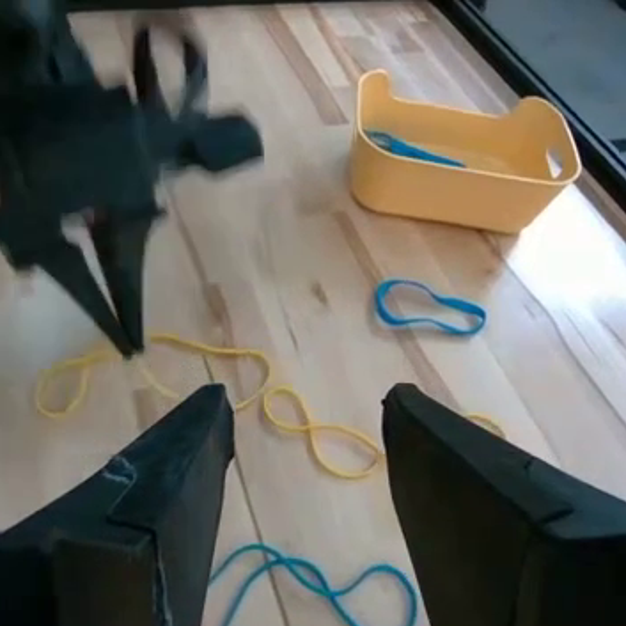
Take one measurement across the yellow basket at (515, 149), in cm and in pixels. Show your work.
Actual span ≈ 15.6 cm
Edge pixels: (355, 136), (576, 176)
Span in the image = √((576 − 355)² + (176 − 136)²) = 225 px
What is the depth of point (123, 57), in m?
0.506
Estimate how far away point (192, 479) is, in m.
0.071
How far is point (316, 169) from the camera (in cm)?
44.6
